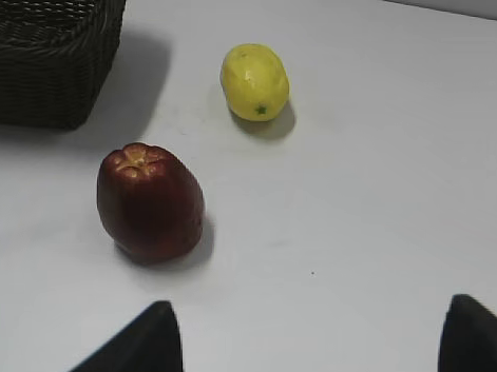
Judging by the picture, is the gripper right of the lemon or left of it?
Right
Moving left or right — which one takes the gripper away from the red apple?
Right
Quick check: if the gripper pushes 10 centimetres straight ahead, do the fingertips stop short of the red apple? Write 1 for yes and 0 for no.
1
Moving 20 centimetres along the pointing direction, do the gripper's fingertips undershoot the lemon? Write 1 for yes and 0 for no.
1
